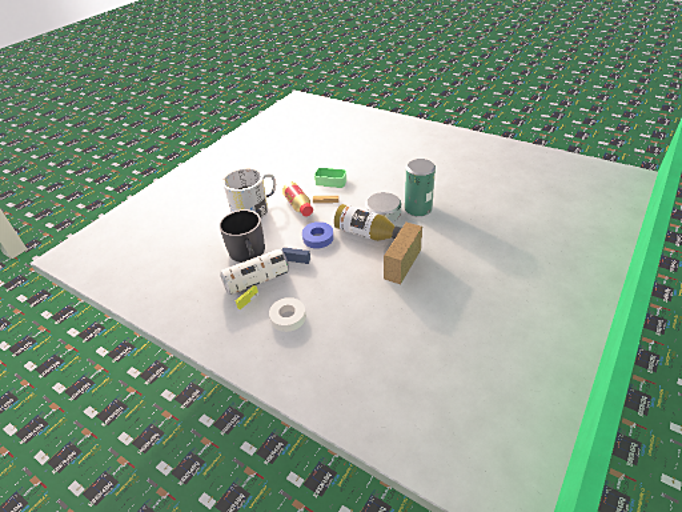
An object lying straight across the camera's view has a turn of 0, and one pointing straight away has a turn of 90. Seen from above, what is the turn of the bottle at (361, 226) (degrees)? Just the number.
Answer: 29
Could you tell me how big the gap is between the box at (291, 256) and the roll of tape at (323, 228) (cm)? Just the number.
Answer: 4
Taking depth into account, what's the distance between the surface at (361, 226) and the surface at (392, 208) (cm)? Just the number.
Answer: 10
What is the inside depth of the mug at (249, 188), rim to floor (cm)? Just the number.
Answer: 9
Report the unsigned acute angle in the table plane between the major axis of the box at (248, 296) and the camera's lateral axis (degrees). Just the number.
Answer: 51
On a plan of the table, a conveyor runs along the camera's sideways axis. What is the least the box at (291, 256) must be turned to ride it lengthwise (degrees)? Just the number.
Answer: 15
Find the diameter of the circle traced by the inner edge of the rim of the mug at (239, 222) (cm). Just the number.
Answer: 8
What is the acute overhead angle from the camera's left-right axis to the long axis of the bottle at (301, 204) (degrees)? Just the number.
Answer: 63
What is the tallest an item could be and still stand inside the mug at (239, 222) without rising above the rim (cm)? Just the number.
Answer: 7
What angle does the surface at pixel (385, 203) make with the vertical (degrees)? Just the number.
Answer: 90
